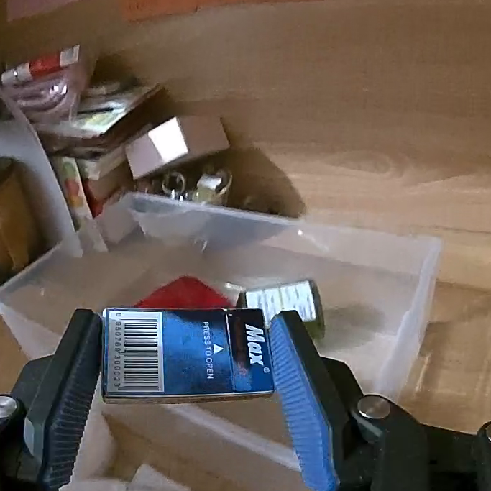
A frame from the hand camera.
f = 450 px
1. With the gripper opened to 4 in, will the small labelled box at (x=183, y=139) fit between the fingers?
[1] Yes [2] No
1
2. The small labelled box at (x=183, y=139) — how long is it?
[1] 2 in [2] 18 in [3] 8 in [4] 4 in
4
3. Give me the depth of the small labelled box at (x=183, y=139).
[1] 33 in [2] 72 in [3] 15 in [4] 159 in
3
